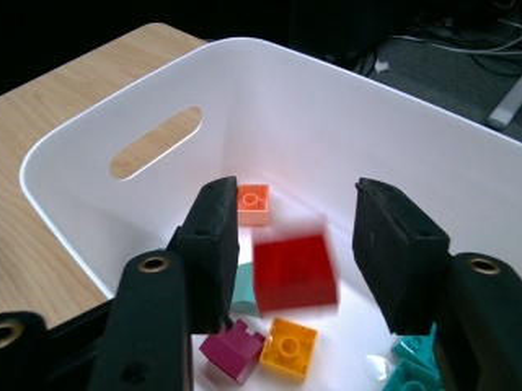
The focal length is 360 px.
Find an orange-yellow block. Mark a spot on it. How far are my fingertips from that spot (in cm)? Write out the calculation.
Where the fingertips would meet: at (296, 216), depth ≈ 11.2 cm
Orange-yellow block: at (289, 342), depth ≈ 24.4 cm
Forward = object depth − fingertip depth = 24.4 − 11.2 = 13.2 cm
Right of the fingertips ≈ 0.6 cm
Down from the fingertips ≈ 9.5 cm
Total distance = √(forward² + right² + down²) = √(13.2² + 0.6² + 9.5²) = 16.3 cm
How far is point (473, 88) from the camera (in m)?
1.550
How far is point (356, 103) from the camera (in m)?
0.229
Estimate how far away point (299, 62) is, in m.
0.239
